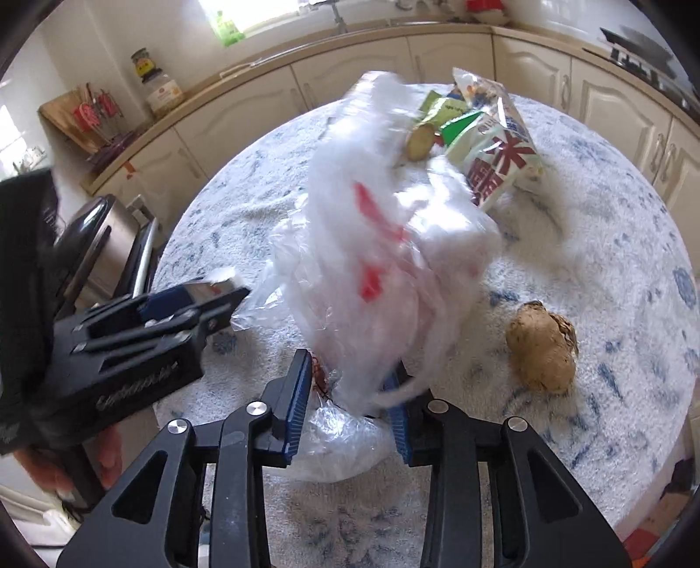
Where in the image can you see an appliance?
[105,244]

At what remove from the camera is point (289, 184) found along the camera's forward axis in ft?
0.768

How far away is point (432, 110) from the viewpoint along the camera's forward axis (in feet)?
0.629

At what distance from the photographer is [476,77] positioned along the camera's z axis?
0.547ft

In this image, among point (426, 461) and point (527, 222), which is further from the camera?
point (527, 222)

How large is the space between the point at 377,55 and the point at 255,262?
93.3 cm

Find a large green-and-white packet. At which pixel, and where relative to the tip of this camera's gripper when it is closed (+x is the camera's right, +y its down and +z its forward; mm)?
(495,143), offset (90, -122, -2)

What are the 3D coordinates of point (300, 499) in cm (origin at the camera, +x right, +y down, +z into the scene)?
(-1.9, 9.4, 9.1)

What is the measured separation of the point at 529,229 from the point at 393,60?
93.8 centimetres

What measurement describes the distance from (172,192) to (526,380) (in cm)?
112.2

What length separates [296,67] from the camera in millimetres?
648

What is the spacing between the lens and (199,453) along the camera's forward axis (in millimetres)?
60

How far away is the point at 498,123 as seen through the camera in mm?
128

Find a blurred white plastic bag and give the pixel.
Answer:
(385, 244)

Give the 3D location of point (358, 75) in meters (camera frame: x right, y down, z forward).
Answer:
(0.050, -0.725, 0.718)

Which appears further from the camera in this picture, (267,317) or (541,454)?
(267,317)

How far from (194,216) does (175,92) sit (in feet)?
3.976

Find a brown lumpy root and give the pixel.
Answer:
(543,345)

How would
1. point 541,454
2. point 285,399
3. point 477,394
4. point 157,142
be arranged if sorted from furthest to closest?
point 157,142 → point 477,394 → point 285,399 → point 541,454

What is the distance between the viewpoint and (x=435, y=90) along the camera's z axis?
12.10 inches

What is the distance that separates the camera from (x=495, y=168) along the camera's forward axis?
0.422ft
